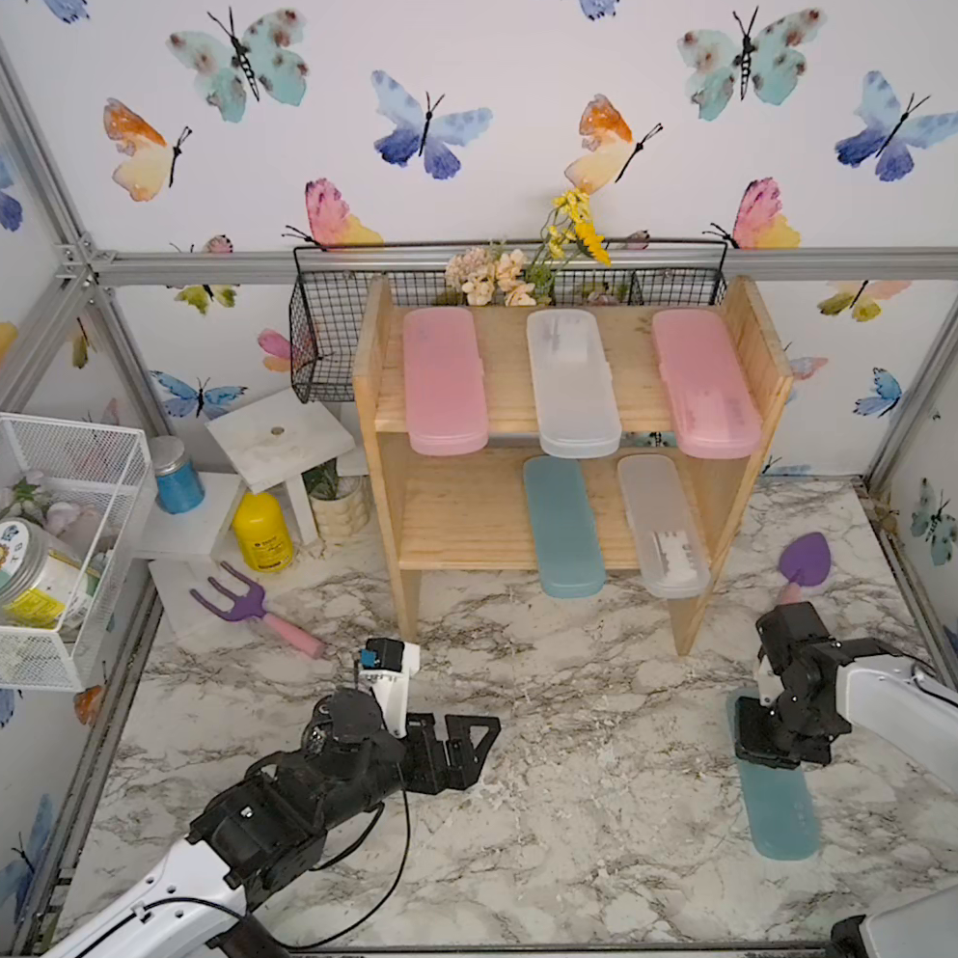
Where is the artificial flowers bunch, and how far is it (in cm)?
(482, 277), 83.9 cm
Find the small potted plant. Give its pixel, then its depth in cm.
(340, 504), 109.3 cm
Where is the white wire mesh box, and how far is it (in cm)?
(16, 580), 63.4 cm
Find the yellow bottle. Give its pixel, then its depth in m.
(261, 536), 1.035 m
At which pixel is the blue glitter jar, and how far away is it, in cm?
(179, 486), 96.2 cm
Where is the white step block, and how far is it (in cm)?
(177, 547), 96.7 cm
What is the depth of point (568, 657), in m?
1.02
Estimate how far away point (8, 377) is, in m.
0.80
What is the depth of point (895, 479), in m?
1.23
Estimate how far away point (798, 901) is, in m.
0.82
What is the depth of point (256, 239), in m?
0.96
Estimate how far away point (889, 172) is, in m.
0.90
